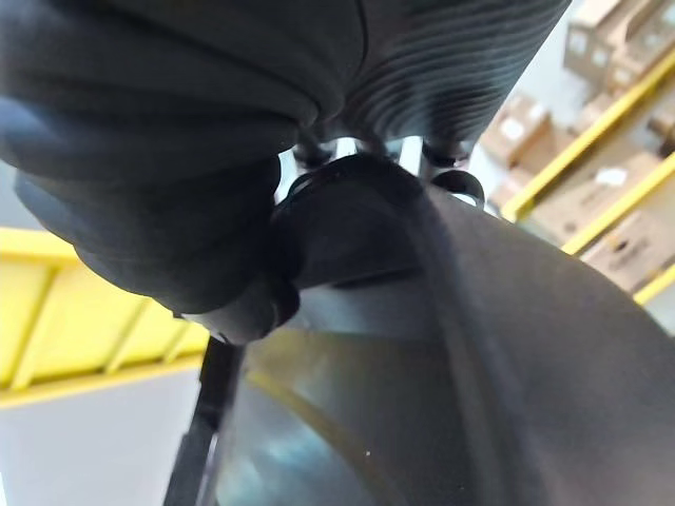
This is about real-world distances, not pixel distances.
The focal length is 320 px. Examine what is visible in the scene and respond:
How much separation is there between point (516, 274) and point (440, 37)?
5.3 cm

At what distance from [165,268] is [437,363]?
0.216 feet

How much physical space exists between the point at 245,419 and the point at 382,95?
152mm

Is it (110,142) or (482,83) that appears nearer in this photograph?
(110,142)

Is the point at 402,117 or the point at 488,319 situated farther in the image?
the point at 402,117

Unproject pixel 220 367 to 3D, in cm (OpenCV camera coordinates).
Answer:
(-6.4, 6.0, 18.9)

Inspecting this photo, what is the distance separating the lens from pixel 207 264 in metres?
0.07

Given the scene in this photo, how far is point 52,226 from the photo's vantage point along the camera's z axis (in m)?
0.06

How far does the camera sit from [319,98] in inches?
2.60

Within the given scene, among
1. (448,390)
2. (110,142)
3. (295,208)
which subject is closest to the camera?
(110,142)

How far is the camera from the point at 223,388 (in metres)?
0.18

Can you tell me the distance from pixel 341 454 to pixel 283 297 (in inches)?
2.13

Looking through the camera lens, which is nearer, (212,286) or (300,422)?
(212,286)

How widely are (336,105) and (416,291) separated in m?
0.05

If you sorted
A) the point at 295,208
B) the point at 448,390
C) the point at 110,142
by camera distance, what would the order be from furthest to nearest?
the point at 295,208 > the point at 448,390 > the point at 110,142

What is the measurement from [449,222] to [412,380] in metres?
0.04

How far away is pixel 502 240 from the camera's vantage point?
81 millimetres

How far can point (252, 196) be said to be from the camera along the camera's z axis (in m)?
0.07

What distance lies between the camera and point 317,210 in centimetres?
9.8

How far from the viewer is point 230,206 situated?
0.07 metres

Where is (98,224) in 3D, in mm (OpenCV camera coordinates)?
(-42, -8, 59)

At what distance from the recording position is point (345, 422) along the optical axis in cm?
10.1

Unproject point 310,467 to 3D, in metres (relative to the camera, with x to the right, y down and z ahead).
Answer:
(-0.007, 0.073, 0.115)
